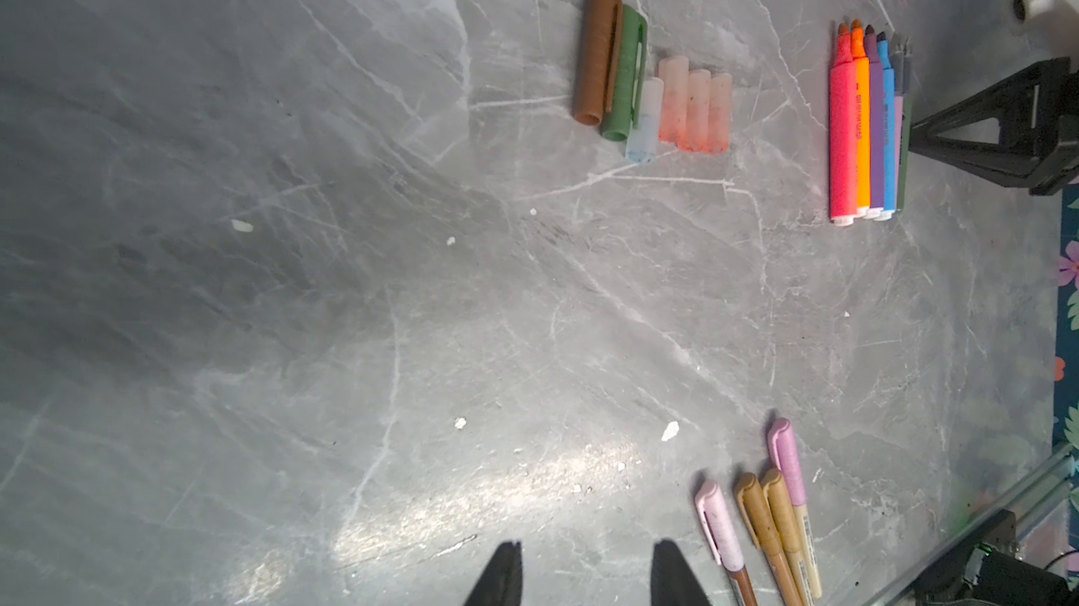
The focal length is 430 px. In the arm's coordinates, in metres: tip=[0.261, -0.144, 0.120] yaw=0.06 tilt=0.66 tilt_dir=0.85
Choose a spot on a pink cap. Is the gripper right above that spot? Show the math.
Pink cap: pixel (711, 505)
Where the gripper would land: (463, 442)
Error right in the image ≈ 0.143 m
Error up in the image ≈ -0.054 m
Image right, in the arm's axes = (cos(yaw), sin(yaw)) = (cos(0.06), sin(0.06)) = (0.998, 0.060)
Image up, in the arm's axes = (-sin(yaw), cos(yaw)) = (-0.060, 0.998)
Move = error right × image right + error up × image up = 0.143 × (0.998, 0.060) + (-0.054) × (-0.060, 0.998) = (0.146, -0.045) m
New position = tip + move = (0.261, -0.144) + (0.146, -0.045) = (0.407, -0.189) m
Distance to move = √(0.146² + (-0.045)²) = 0.153 m
Lined up (within 0.02 m)? 0.153 ≥ 0.02, so no
